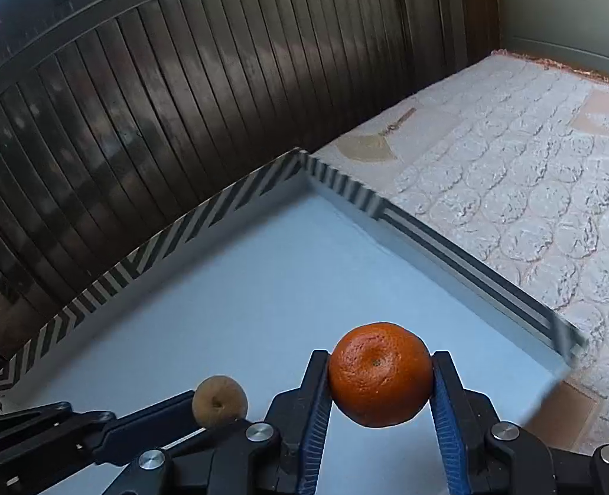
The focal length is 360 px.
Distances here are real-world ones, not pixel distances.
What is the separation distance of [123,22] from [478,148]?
1.135 ft

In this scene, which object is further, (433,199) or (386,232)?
(433,199)

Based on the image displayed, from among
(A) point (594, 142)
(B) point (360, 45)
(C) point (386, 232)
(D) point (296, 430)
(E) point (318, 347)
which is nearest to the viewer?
(D) point (296, 430)

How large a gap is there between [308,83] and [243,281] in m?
0.31

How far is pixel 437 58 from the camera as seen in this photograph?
1.794ft

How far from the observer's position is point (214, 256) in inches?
10.17

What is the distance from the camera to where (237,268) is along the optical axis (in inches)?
9.52

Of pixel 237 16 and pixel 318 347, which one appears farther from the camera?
pixel 237 16

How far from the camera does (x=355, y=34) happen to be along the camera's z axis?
440 mm

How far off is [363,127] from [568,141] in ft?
0.64

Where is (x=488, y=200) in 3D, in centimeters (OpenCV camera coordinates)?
(12.3, -3.3, 22.2)

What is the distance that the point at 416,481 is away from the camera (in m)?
0.12

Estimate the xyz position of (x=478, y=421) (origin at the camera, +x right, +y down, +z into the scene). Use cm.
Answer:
(4.1, 4.2, 7.4)

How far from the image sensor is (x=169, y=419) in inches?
5.27

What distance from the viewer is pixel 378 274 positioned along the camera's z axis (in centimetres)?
20.2

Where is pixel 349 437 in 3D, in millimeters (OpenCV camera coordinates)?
(17, 83, 143)

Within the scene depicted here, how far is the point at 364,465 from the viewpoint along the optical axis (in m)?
0.13

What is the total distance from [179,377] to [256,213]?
13.3cm

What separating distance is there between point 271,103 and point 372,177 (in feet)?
0.67

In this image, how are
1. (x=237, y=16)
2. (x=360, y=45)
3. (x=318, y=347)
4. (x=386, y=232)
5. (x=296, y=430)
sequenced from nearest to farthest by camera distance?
(x=296, y=430)
(x=318, y=347)
(x=386, y=232)
(x=237, y=16)
(x=360, y=45)

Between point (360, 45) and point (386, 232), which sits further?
point (360, 45)

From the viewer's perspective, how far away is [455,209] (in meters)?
0.23

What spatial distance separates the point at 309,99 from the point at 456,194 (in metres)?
0.28
